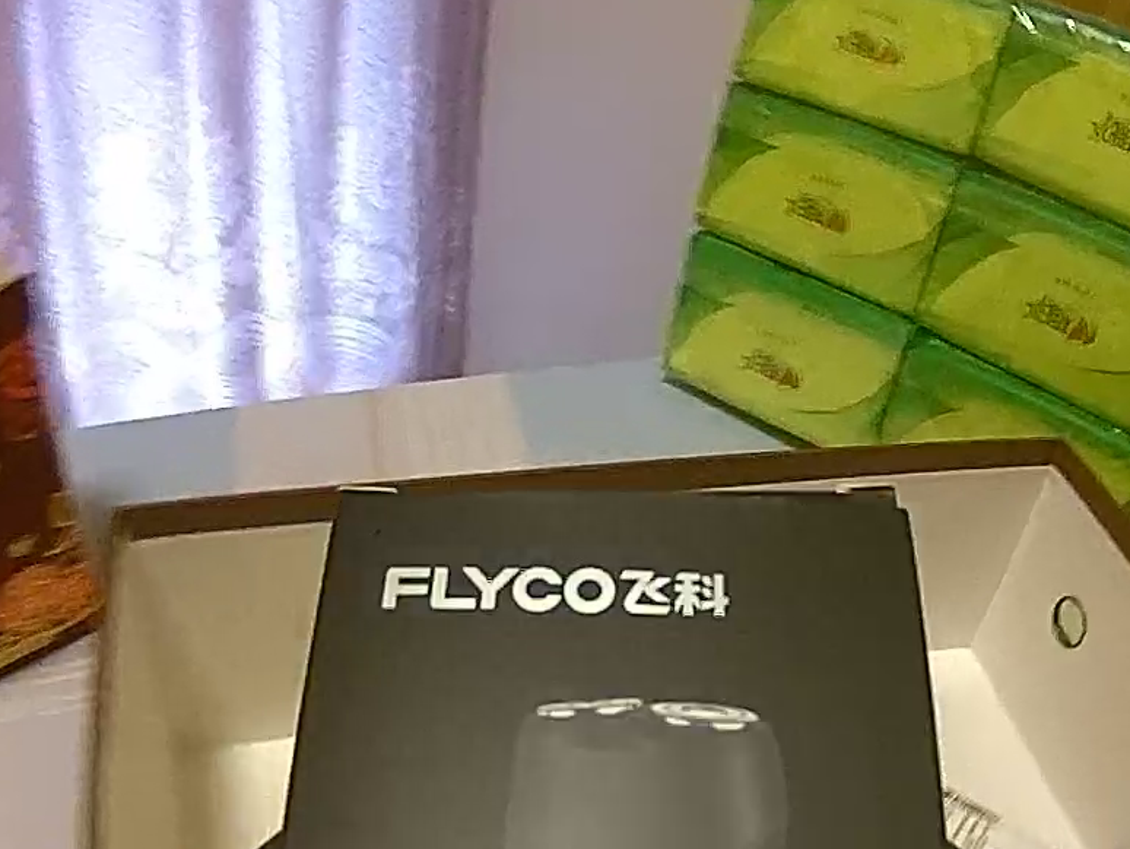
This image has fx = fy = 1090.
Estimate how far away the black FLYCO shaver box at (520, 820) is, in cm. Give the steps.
Actual span ≈ 7.3 cm
Edges: (287, 819), (940, 822)
Apparent span = √((940 - 287)² + (822 - 819)²) = 653 px
Distance = focal length · actual span / apparent span = 1090 · 7.3 / 653 = 12.2 cm
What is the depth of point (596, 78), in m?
0.964
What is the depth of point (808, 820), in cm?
11.7
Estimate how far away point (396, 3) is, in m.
1.152
